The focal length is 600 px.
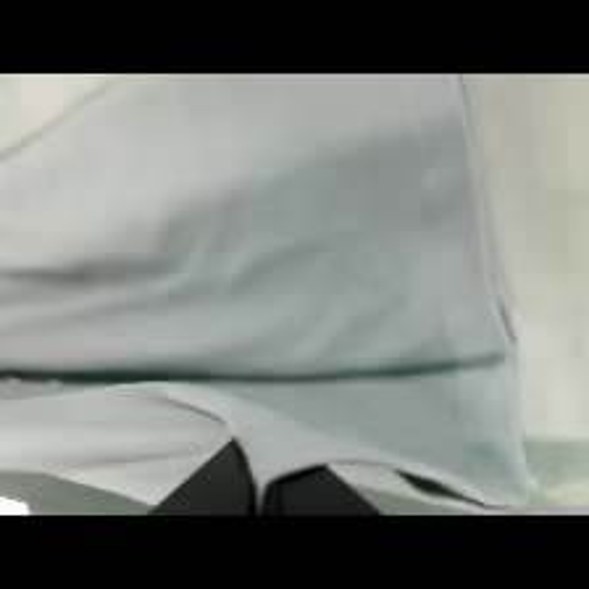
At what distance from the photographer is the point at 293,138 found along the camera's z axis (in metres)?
0.248

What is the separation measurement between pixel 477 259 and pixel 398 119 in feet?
0.195

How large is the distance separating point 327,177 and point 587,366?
11.9 cm

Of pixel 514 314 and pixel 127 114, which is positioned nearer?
pixel 514 314

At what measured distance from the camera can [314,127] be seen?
242 millimetres

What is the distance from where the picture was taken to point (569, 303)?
203 millimetres

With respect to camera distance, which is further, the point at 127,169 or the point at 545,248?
the point at 127,169

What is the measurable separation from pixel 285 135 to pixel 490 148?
0.272ft

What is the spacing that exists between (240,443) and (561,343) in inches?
4.57

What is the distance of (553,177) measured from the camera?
7.72 inches

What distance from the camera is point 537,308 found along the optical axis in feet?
0.688

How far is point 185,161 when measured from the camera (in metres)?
0.281

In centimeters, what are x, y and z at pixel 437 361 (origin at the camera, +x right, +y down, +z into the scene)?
(7.4, 1.4, 24.4)

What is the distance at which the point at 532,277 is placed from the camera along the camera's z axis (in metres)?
0.208

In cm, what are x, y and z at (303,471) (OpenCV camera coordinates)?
(1.2, 3.8, 15.6)

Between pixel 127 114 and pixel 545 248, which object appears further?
pixel 127 114

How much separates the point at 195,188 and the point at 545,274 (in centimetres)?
15.4

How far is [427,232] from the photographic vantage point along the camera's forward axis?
0.233 metres

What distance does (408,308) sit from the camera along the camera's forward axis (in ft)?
0.802

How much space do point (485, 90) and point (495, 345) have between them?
0.090 meters

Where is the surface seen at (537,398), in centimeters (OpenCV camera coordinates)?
(10.2, 2.6, 21.9)
